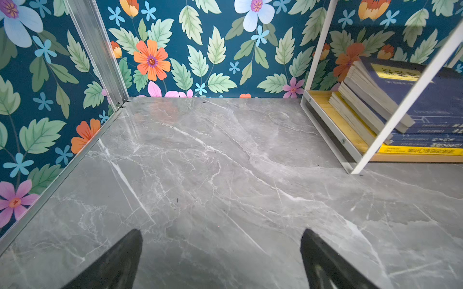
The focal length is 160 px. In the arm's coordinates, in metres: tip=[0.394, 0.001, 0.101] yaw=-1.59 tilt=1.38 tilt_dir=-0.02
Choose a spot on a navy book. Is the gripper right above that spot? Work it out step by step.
Navy book: pixel (399, 72)
Where the gripper would land: (220, 287)
Offset right in the image ≈ 0.274 m
Offset up in the image ≈ 0.213 m
Image right, in the arm's axes = (cos(yaw), sin(yaw)) = (cos(-1.59), sin(-1.59)) = (-0.019, -1.000)
Image up, in the arm's axes = (-sin(yaw), cos(yaw)) = (1.000, -0.019)
Move = offset right · image right + offset up · image up = 0.274 · (-0.019, -1.000) + 0.213 · (1.000, -0.019) = (0.208, -0.278) m
New position = tip + move = (0.394, 0.001) + (0.208, -0.278) = (0.602, -0.277) m
Distance to move = √(0.208² + (-0.278)²) = 0.347 m
Lined up (within 0.02 m)? 0.347 ≥ 0.02, so no
